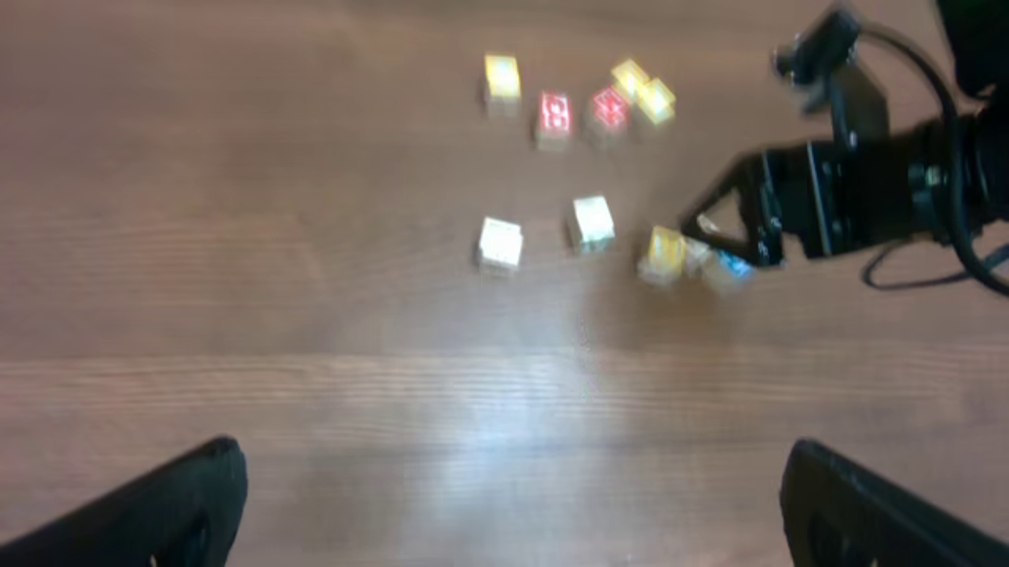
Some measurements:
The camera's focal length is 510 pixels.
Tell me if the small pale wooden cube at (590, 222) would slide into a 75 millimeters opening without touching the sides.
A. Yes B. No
A.
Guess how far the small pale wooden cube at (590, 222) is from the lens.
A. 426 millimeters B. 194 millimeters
A.
